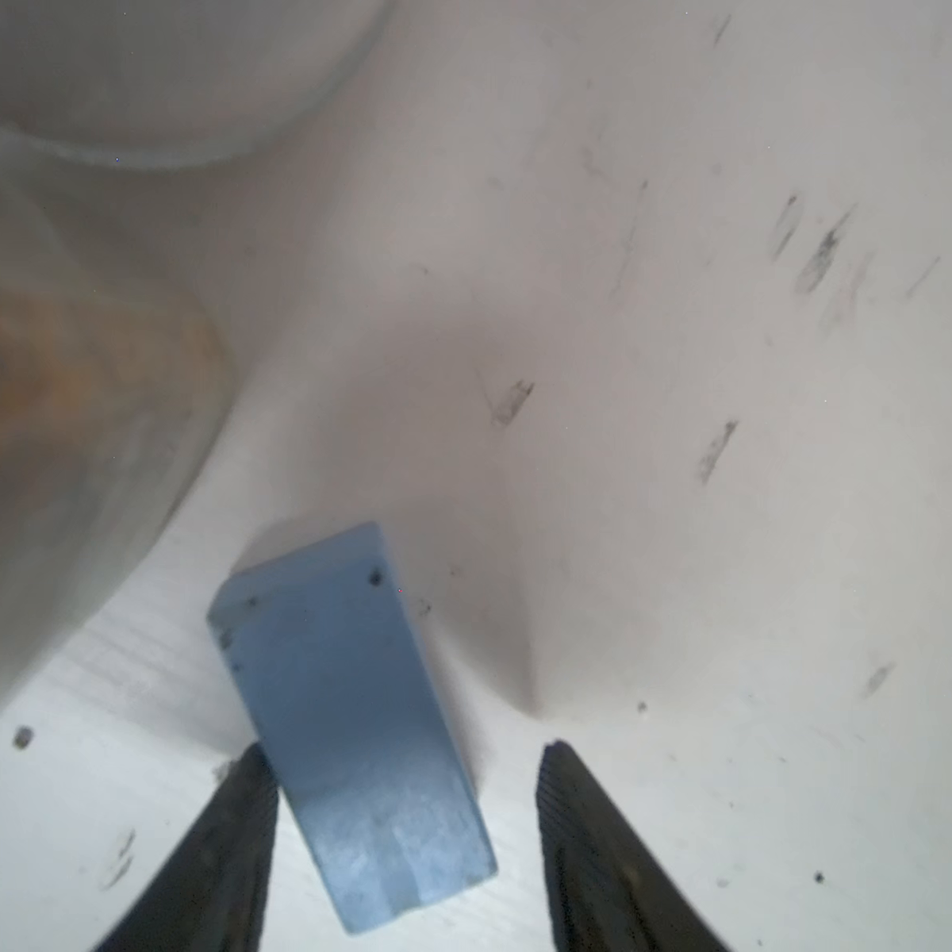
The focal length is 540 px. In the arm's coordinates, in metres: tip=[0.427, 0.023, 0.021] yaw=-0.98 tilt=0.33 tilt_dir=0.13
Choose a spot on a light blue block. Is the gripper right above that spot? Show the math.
Light blue block: pixel (347, 724)
Going straight down, the gripper lands at: (405, 767)
Gap right in the picture ≈ -0.011 m
Gap up in the picture ≈ 0.014 m
Picture right, in the arm's axes = (cos(yaw), sin(yaw)) = (cos(-0.98), sin(-0.98)) = (0.557, -0.830)
Picture up, in the arm's axes = (-sin(yaw), cos(yaw)) = (0.830, 0.557)
Move = gap right · picture right + gap up · picture up = -0.011 · (0.557, -0.830) + 0.014 · (0.830, 0.557) = (0.005, 0.017) m
Goal = tip + move = (0.427, 0.023) + (0.005, 0.017) = (0.432, 0.040) m
Length of the move = √(0.005² + 0.017²) = 0.018 m
Lined up (within 0.02 m)? 0.018 < 0.02, so yes
